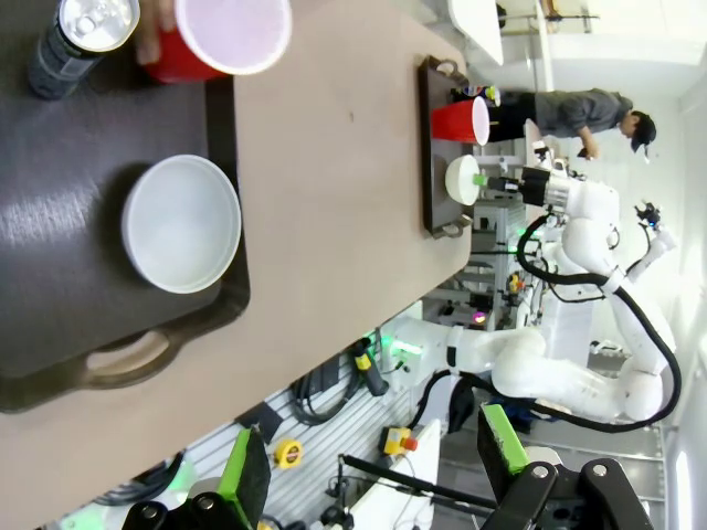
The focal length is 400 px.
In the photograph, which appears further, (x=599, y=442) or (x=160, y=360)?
(x=599, y=442)

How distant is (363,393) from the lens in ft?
4.12

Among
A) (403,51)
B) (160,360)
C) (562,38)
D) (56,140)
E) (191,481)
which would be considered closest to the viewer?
(56,140)

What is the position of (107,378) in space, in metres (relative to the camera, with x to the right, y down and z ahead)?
(-0.213, 0.094, 0.307)

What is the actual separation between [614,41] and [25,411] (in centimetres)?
525.2

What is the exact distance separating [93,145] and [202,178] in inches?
4.16

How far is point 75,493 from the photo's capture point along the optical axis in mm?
288

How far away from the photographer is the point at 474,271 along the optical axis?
4166 mm

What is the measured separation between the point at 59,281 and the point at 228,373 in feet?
0.85

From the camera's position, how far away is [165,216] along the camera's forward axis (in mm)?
339

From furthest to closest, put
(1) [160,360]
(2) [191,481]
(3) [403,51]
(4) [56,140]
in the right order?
1. (3) [403,51]
2. (2) [191,481]
3. (1) [160,360]
4. (4) [56,140]

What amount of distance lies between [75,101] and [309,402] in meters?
0.85

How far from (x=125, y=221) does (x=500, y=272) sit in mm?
4154

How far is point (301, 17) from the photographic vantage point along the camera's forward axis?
49.0cm

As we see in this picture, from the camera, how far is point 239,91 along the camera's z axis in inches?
16.66

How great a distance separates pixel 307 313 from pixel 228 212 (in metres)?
0.29

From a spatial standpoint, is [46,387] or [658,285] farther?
[658,285]

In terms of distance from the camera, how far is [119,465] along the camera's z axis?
0.34 m

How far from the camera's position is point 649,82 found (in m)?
3.23

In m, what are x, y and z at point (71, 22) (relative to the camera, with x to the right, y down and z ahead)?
(-0.150, -0.137, 0.150)

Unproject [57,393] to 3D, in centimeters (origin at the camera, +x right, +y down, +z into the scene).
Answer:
(-23.3, 9.8, 25.7)

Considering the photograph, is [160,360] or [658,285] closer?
[160,360]

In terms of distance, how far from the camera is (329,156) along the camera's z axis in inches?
24.44
